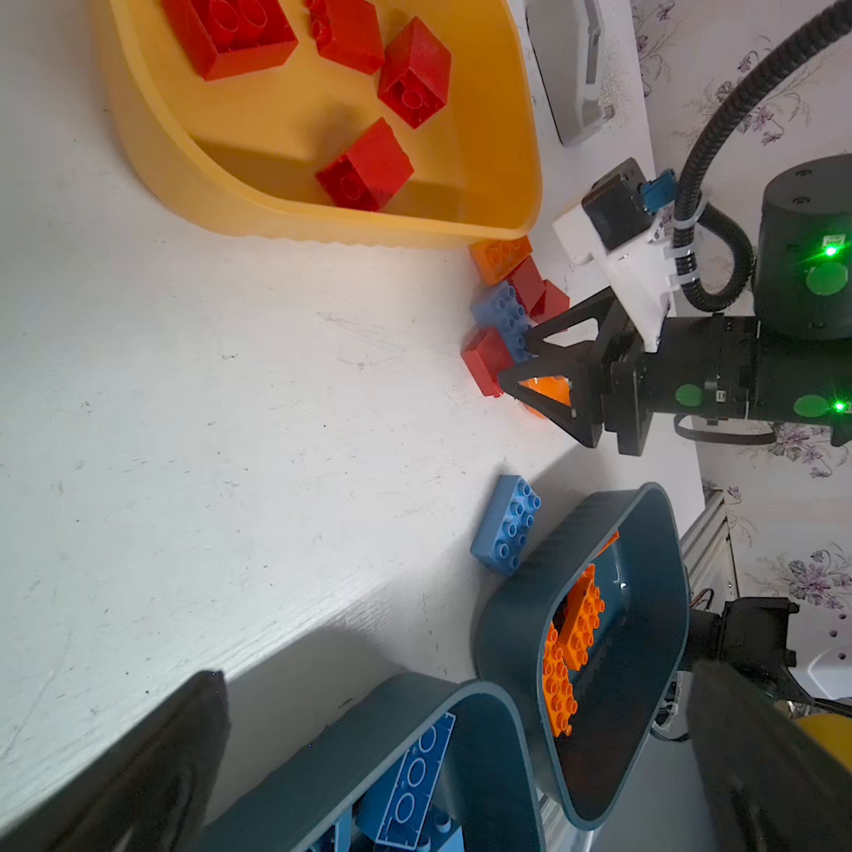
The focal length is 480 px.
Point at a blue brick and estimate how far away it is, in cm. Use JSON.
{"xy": [508, 519], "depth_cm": 35.1}
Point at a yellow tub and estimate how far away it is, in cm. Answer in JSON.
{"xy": [228, 146], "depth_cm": 23.6}
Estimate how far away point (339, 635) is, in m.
0.27
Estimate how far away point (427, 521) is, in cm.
32.0
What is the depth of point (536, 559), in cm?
37.3
